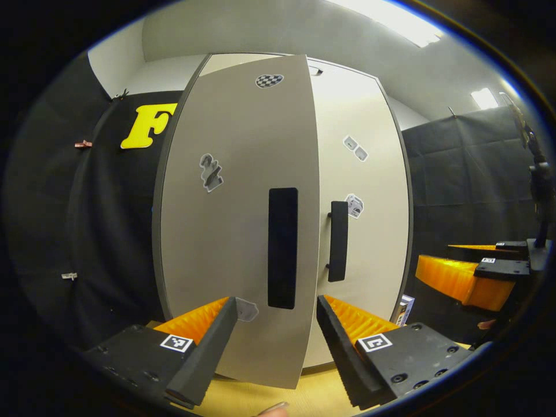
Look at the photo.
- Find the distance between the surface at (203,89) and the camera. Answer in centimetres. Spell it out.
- Twenty-eight centimetres
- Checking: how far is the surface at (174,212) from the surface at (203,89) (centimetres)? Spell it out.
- Twenty-nine centimetres
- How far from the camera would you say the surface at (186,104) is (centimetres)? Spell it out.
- Twenty-nine centimetres
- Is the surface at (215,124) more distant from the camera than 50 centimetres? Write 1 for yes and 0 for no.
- 0
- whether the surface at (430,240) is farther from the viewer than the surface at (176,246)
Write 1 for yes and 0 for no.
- 1
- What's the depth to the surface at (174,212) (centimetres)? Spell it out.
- Twenty-six centimetres
